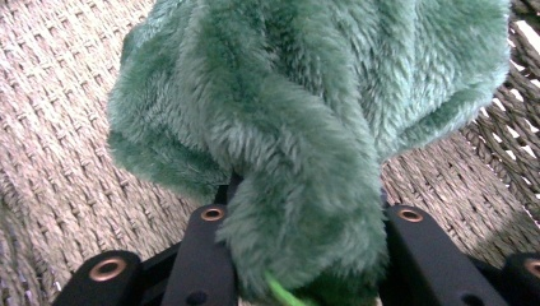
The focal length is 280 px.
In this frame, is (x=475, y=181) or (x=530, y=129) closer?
(x=530, y=129)

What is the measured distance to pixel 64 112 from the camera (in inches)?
7.06

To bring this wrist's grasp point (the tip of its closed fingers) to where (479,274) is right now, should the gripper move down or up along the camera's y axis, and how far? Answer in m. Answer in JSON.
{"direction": "down", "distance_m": 0.017}

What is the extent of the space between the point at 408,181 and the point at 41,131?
233 mm

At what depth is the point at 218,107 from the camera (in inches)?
3.00

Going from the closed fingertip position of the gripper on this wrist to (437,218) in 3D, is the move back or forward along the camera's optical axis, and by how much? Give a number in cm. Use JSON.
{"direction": "forward", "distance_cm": 4.7}

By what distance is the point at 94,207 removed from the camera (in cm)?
16.5

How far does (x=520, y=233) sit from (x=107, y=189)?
24.5 centimetres

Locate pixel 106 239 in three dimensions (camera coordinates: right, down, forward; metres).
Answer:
(-0.096, 0.050, 0.160)

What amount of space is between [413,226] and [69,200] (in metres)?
0.18

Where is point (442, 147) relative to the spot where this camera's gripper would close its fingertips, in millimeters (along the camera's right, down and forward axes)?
(96, -11, 55)

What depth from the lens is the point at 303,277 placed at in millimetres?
62

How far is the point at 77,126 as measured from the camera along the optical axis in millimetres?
177

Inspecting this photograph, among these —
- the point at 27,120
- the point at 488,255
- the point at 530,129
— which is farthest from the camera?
the point at 27,120

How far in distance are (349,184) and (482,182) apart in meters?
0.15

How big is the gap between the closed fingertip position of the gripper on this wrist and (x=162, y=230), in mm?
94

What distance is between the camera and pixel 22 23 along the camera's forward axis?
0.19 meters

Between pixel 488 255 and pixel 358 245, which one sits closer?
pixel 358 245

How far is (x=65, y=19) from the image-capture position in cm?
19.4

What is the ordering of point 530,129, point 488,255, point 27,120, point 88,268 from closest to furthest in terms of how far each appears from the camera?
point 88,268 < point 530,129 < point 488,255 < point 27,120

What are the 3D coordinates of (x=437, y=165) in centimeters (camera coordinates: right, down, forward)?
(10.1, 0.7, 16.7)

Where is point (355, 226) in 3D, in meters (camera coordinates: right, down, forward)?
(0.020, 0.017, 0.064)

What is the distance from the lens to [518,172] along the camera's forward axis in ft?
0.50

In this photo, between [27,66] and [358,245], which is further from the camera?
[27,66]

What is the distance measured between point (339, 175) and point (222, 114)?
35mm

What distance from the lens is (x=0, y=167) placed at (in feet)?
0.56
